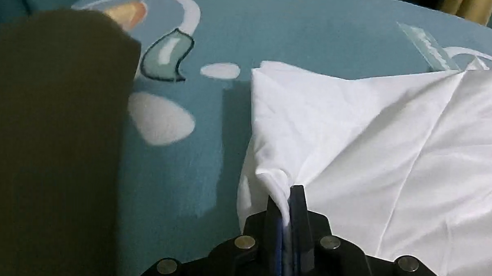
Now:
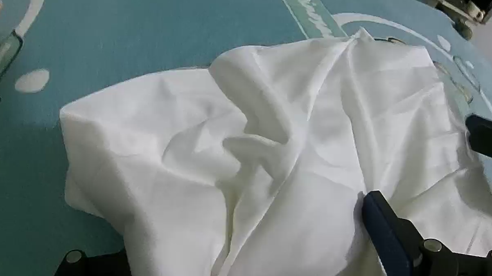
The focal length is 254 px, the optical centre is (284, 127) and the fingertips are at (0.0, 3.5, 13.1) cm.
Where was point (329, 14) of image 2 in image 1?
[441, 47]
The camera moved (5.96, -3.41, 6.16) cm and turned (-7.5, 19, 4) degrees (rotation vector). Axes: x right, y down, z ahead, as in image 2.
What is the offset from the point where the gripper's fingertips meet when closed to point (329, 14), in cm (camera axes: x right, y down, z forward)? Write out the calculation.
In image 1: (441, 47)
Lens distortion: too large to triangulate
Estimated depth ≈ 30.1 cm
Right of the camera ≈ 5.8 cm
Down from the camera ≈ -14.6 cm
Offset = (right, down, depth) - fingertips = (5.8, -14.6, 30.1) - (0.0, 3.5, 13.1) = (5.8, -18.1, 17.0) cm
Is that point where the fingertips would close? no
